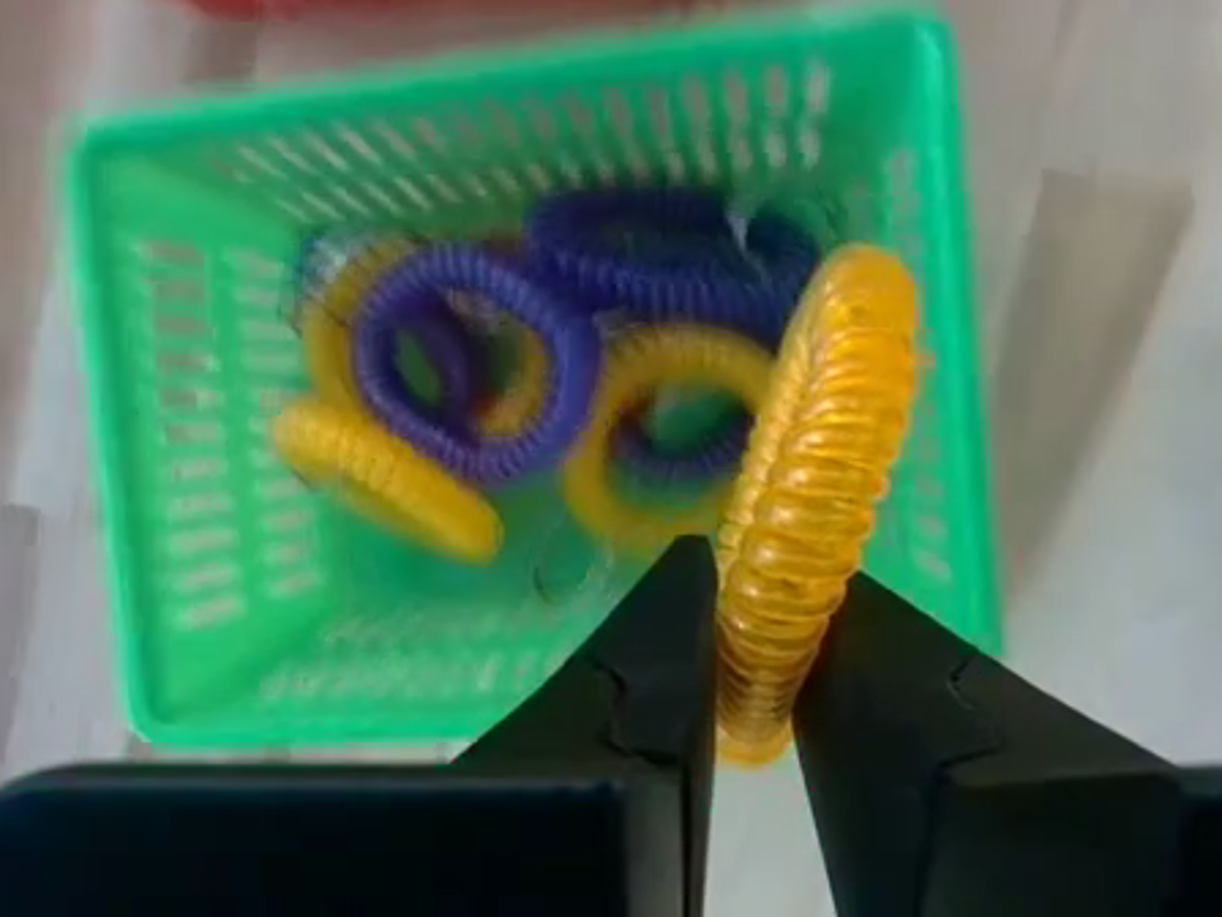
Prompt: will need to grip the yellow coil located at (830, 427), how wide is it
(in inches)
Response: approximately 0.6 inches

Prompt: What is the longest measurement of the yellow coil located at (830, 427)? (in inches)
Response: approximately 2.1 inches

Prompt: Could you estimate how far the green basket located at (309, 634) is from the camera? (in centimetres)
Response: approximately 19.2 centimetres

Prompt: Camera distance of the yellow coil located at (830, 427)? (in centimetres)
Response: approximately 8.2 centimetres

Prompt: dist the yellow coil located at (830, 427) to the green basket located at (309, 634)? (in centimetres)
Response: approximately 15.0 centimetres

